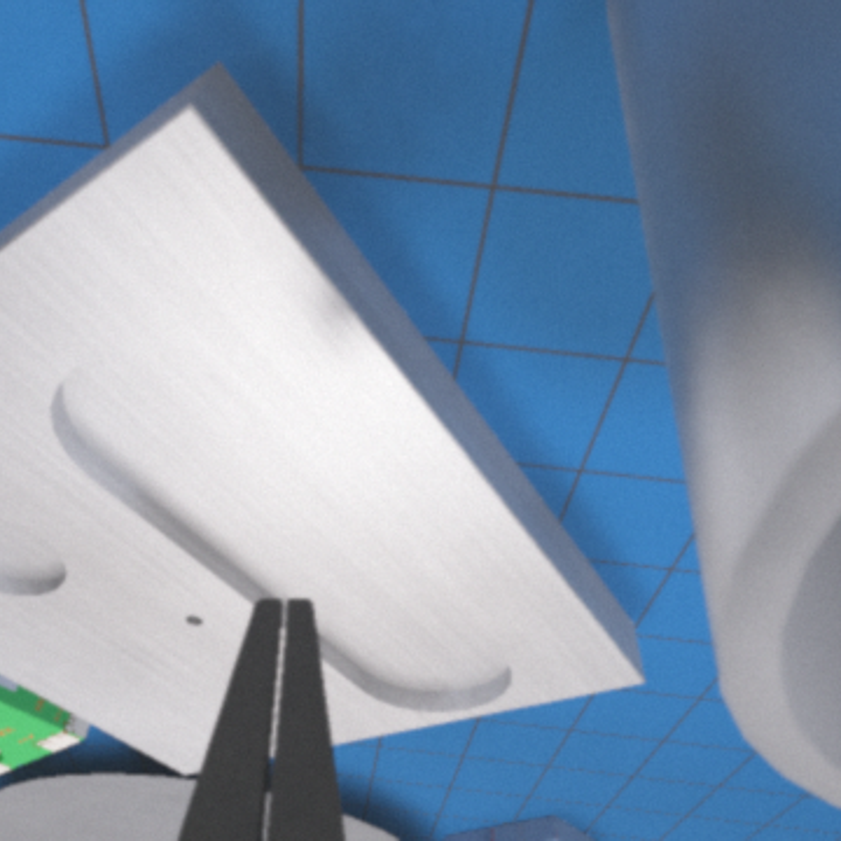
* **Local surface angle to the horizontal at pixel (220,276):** 0°
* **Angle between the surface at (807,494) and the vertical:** 90°
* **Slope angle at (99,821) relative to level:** 1°
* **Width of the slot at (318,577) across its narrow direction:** 49 mm
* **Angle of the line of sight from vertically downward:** 43°
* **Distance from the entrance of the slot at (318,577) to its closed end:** 7 mm
